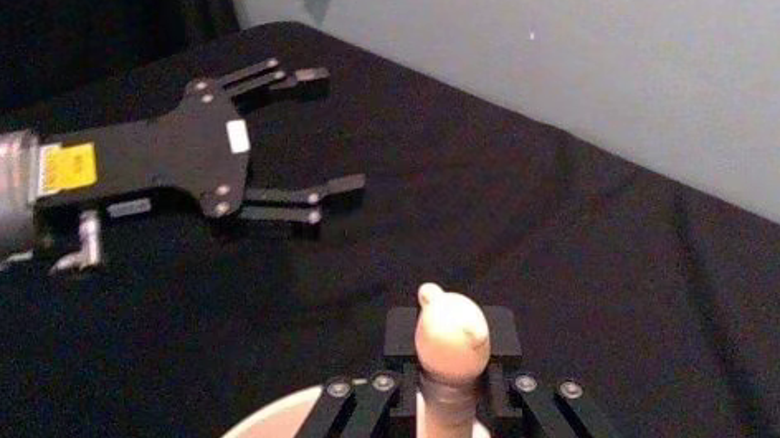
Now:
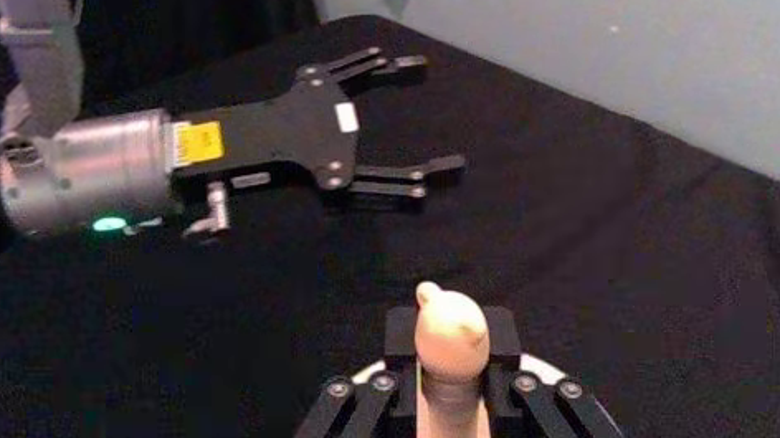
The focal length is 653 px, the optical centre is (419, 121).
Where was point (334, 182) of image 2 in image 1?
[221, 208]
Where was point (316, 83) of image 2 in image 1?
[206, 99]
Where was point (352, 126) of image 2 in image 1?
[243, 146]
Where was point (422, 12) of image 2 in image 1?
[342, 18]
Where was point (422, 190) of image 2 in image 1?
[318, 215]
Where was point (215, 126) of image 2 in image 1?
[89, 148]
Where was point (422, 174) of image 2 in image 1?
[319, 197]
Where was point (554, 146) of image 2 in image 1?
[473, 157]
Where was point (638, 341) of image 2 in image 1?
[555, 364]
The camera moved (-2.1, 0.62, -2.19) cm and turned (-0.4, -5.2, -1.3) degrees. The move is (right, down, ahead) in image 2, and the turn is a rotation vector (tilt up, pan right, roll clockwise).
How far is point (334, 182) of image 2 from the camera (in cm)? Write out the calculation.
Match in image 1: (221, 208)
Lens distortion: small
Corrected for the turn = (221, 208) rotated by (0.4, 5.2, 1.3) degrees = (282, 198)
Disparity in x = 282 - 334 = -52 px
Pixels from centre = 282 - 419 = -137 px
Depth = (focal length · move right - pixels from centre · move ahead) / disparity = (653 · (-2.1) - (-137) · (-2.19)) / (-52) = (-1371.3 - 300.03) / (-52) = -1671.33 / (-52) = 32.1 cm
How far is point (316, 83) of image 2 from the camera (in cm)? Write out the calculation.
Match in image 1: (206, 99)
Lens distortion: small
Corrected for the turn = (206, 99) rotated by (0.4, 5.2, 1.3) degrees = (270, 91)
Disparity in x = 270 - 316 = -46 px
Pixels from centre = 270 - 419 = -149 px
Depth = (focal length · move right - pixels from centre · move ahead) / disparity = (653 · (-2.1) - (-149) · (-2.19)) / (-46) = (-1371.3 - 326.31) / (-46) = -1697.61 / (-46) = 36.9 cm
